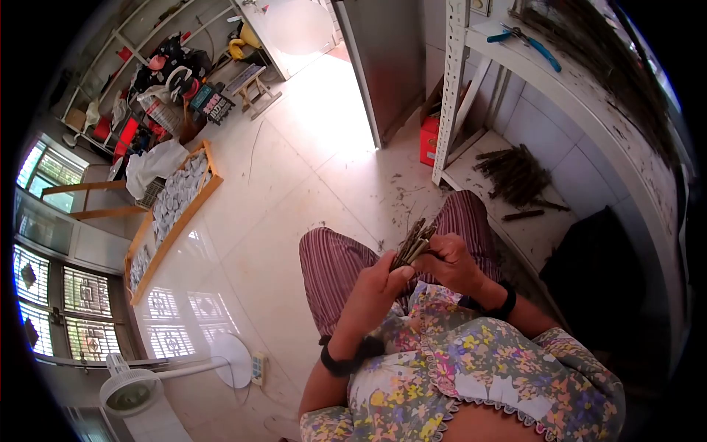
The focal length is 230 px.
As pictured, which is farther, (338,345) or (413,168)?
(413,168)

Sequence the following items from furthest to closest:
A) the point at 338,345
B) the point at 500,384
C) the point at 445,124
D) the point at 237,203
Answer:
1. the point at 237,203
2. the point at 445,124
3. the point at 338,345
4. the point at 500,384

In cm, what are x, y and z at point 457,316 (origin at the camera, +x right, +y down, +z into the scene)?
(14.7, 12.3, 30.2)

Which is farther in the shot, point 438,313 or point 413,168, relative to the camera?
point 413,168

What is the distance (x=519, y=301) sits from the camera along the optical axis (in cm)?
28.0

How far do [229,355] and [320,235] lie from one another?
1.07 metres

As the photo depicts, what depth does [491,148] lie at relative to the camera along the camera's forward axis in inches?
35.75

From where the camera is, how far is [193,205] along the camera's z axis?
1394 millimetres

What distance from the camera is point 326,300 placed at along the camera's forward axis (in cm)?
49.9

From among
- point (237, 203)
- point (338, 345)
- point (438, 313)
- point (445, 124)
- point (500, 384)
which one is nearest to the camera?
point (500, 384)

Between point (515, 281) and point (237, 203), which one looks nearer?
point (515, 281)

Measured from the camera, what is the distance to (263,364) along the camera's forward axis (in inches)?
40.19

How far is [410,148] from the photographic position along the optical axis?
1.19 meters

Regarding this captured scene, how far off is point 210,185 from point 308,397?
64.81 inches

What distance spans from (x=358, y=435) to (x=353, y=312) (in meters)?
0.16

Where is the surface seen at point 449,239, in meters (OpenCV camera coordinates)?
(0.112, 0.007, 0.267)

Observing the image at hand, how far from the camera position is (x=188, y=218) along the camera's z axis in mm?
1436

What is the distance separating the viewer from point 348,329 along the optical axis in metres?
0.27

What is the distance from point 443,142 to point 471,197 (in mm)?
295

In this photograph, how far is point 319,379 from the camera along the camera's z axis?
0.28m

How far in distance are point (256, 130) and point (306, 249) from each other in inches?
54.31

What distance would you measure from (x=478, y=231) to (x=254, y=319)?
1136 mm

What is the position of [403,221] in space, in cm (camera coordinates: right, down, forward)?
(21.4, -6.0, 108.3)
